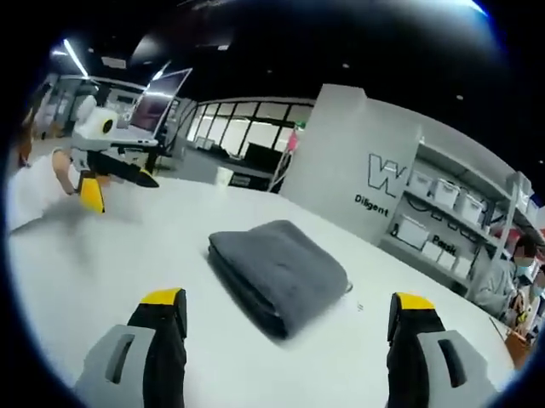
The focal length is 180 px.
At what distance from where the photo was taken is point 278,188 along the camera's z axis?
301.5 cm

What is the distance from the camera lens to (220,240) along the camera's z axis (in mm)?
253

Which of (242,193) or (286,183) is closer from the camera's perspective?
(242,193)

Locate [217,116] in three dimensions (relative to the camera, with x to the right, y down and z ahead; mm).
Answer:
(-2109, -3118, 5024)

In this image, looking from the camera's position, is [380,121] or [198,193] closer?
[198,193]

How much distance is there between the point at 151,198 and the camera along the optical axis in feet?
1.208

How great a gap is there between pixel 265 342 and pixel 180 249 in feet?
0.629

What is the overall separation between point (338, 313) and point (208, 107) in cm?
704.0

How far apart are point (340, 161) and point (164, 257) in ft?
8.637

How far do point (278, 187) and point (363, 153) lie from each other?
1.471 meters

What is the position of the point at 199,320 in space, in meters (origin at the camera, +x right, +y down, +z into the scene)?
(-0.088, 0.117, 0.152)

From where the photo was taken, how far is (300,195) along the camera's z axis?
281.9 centimetres

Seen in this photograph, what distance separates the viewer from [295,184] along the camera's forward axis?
2.839 metres

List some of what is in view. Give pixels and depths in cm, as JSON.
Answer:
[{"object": "towel", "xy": [279, 275], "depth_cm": 21.7}]

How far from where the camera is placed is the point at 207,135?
17.318 ft

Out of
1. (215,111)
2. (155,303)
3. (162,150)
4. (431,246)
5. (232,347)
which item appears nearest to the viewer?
(155,303)

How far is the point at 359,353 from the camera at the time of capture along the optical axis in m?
0.169

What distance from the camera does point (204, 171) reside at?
6.862ft
